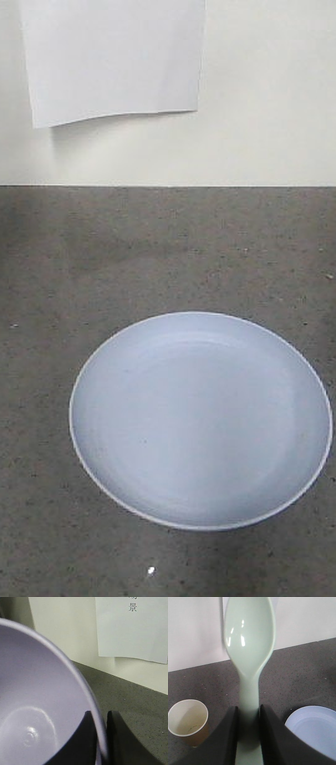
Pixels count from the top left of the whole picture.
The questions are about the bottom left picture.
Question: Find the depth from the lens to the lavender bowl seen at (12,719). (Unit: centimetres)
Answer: It's roughly 16.7 cm from the lens.

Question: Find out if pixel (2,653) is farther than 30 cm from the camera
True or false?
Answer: false

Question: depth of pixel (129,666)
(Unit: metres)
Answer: The camera is 0.720 m from pixel (129,666).

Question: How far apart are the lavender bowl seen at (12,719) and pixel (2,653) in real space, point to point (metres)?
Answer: Approximately 0.049 m.

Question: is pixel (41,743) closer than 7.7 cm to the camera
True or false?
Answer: false

